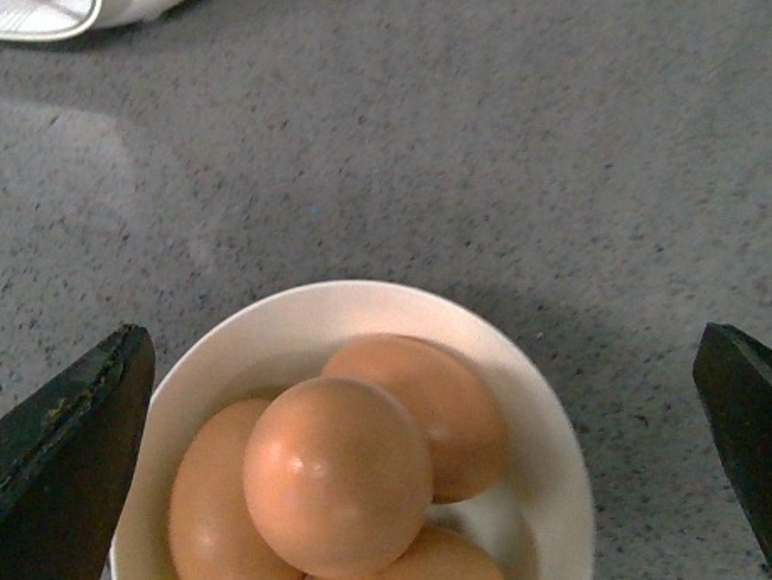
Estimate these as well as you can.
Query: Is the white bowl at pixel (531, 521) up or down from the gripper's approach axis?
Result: down
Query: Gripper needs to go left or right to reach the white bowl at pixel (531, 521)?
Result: right
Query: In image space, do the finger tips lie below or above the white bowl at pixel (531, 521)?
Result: above
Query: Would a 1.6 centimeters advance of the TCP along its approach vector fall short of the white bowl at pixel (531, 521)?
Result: yes
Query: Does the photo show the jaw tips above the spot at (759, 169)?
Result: no
